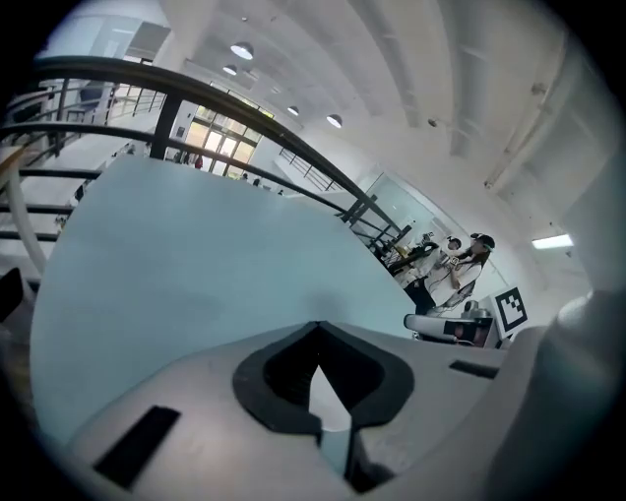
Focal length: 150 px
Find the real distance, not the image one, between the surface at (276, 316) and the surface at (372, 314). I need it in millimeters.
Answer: I get 311mm.
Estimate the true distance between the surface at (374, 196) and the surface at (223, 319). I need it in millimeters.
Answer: approx 4838mm
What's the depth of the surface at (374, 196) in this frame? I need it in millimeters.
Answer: That's 4214mm.
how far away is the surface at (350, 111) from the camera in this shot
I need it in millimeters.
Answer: About 4217mm from the camera.
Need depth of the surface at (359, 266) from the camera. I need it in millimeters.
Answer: I'd say 628mm.
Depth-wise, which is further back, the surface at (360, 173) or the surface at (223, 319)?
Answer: The surface at (360, 173) is farther.
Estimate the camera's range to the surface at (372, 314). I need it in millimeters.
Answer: Roughly 412mm.
